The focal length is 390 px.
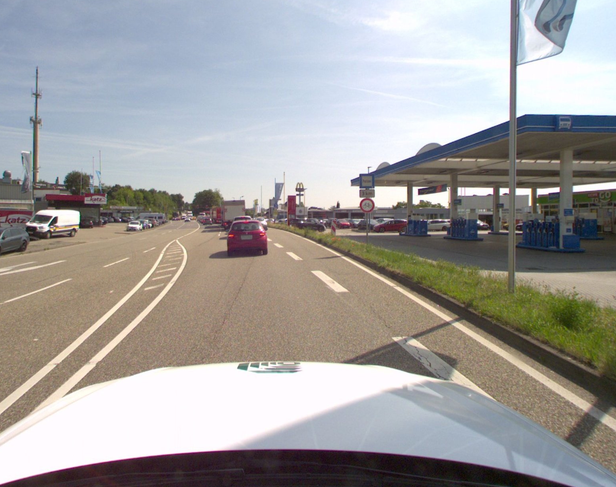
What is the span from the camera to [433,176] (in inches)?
1400

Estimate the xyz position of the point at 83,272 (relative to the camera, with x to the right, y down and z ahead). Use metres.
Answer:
(-7.36, 0.94, 11.85)

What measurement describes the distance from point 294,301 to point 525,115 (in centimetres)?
1394

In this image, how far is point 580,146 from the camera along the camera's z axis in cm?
1963

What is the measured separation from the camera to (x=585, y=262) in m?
16.0

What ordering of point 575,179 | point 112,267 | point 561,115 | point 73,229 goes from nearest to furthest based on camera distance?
point 112,267, point 561,115, point 73,229, point 575,179

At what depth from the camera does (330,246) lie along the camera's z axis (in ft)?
61.0

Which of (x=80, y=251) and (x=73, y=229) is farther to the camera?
(x=73, y=229)

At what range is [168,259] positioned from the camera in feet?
49.2

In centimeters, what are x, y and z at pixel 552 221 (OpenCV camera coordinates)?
(1229, -119, 2133)

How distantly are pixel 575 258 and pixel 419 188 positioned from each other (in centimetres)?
2093

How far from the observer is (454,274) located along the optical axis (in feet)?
29.0

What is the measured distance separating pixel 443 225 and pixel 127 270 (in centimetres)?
4396

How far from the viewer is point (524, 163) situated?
1103 inches

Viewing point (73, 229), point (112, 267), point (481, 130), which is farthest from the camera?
point (73, 229)

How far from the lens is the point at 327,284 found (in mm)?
8569

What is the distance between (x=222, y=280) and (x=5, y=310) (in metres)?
4.47

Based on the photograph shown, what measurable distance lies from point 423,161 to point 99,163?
52.5m

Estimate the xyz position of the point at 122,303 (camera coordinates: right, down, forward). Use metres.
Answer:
(-3.56, 1.13, 7.05)

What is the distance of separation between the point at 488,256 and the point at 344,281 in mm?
11462

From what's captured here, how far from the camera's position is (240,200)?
150 feet

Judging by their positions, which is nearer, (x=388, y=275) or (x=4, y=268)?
(x=388, y=275)
